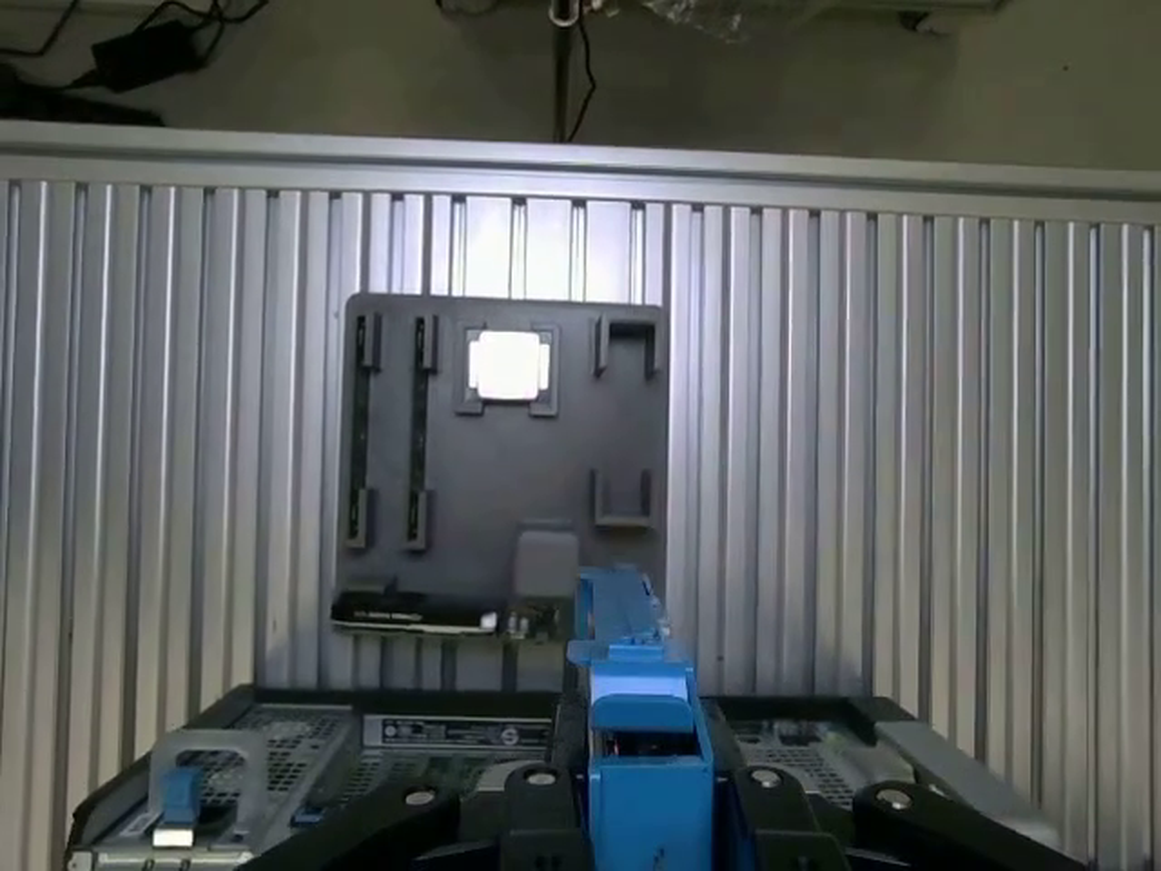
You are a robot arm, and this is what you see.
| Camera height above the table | 46 centimetres |
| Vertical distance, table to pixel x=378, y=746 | 2 centimetres |
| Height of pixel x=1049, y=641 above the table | 0 centimetres |
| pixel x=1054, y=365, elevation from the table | 0 centimetres |
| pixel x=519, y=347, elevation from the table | 2 centimetres |
